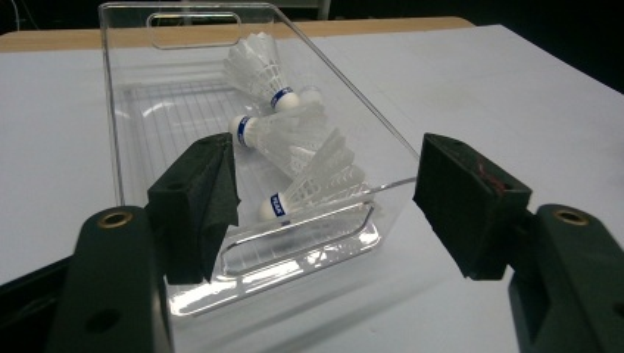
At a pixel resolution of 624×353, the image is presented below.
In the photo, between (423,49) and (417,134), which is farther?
(423,49)

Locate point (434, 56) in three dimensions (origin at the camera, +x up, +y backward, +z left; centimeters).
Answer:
(18.4, -48.7, -18.7)

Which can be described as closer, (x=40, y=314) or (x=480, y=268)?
(x=40, y=314)

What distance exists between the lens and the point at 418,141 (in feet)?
1.097

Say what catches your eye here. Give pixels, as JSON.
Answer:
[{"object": "clear rectangular plastic bin", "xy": [177, 115]}]

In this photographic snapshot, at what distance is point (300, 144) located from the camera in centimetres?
23.5

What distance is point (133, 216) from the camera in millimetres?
71

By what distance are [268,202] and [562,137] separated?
14.97 inches

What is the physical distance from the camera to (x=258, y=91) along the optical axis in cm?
30.9

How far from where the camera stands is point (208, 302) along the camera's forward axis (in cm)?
18.5

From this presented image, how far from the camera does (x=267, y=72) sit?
0.984 ft

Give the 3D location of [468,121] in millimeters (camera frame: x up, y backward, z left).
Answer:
(66, -377, -185)

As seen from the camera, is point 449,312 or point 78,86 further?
point 78,86

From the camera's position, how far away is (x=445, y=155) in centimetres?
9.4

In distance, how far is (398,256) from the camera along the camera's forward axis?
232 mm

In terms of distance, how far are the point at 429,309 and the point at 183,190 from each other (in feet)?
0.626

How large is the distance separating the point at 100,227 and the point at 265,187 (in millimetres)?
189

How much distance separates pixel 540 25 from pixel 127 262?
85.6 centimetres
